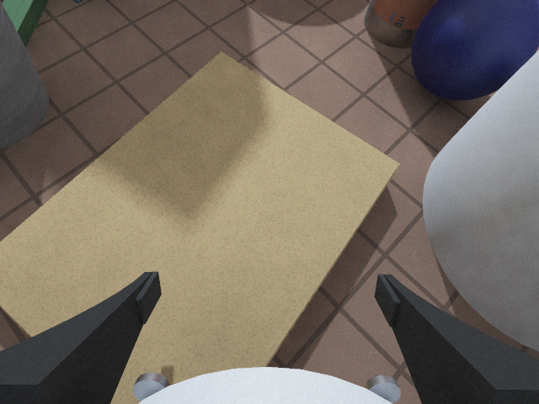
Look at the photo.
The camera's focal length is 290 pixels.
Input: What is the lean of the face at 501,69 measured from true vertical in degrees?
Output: around 16 deg
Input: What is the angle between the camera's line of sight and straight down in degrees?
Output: around 22 deg
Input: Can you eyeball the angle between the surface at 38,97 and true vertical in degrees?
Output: around 14 deg
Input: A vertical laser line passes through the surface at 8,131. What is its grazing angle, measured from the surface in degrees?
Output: around 14 deg
